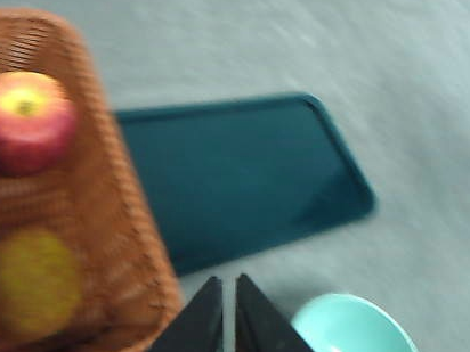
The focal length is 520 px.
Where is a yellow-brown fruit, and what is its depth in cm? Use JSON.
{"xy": [34, 280], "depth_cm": 31.8}
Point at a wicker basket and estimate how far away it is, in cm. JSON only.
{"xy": [112, 201], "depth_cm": 37.3}
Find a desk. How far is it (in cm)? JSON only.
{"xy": [337, 18], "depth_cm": 71.6}
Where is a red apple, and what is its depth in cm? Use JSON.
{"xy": [23, 120], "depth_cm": 35.1}
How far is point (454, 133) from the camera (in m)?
0.681
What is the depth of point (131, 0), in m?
0.570
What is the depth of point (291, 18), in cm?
67.3
